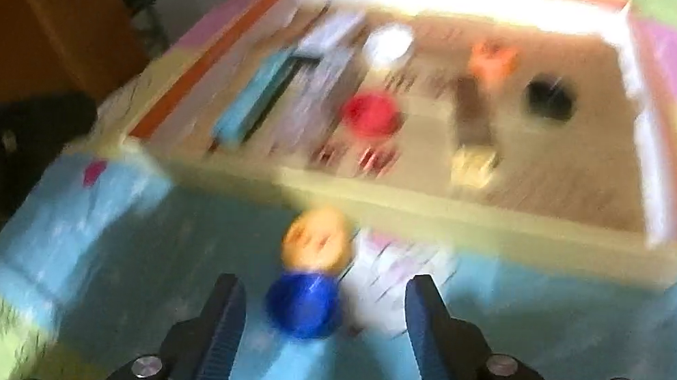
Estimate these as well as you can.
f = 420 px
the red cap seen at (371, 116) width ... 3 cm
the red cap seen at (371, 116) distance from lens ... 23 cm
